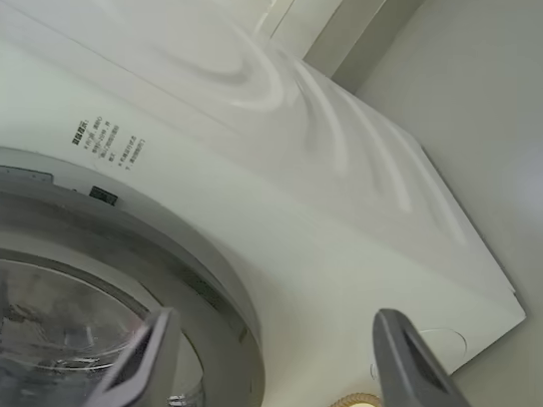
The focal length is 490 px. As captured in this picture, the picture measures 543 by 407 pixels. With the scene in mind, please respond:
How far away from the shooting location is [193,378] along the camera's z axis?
0.475 m

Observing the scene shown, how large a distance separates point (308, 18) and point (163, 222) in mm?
957

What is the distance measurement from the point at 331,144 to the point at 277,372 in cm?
26.3

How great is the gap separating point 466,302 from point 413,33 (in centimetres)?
70.9

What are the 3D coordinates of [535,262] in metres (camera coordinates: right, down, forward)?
(0.313, 0.071, 0.582)

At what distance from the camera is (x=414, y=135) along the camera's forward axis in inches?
35.42

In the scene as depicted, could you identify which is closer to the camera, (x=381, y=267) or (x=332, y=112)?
(x=381, y=267)

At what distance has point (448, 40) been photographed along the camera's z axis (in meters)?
0.930

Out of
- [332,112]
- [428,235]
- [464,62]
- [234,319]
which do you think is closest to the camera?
[234,319]

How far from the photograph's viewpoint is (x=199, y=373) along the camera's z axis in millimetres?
470

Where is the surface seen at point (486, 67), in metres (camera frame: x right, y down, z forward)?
(0.346, -0.218, 0.812)

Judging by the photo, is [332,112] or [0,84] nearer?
[0,84]

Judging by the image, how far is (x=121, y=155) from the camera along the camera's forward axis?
0.372 m

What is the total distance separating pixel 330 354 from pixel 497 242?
0.277m

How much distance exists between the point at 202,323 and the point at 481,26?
73.7 centimetres

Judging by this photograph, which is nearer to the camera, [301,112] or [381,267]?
[381,267]

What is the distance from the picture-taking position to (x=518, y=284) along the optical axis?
0.589 m

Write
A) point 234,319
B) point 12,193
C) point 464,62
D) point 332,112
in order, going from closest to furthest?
point 12,193, point 234,319, point 332,112, point 464,62

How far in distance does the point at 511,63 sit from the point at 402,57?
1.035 feet

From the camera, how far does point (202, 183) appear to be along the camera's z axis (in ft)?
1.285

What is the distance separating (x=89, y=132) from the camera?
0.360 m

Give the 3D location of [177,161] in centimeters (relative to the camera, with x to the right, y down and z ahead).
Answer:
(-7.3, -3.2, 37.9)

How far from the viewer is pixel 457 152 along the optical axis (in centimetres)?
78.5
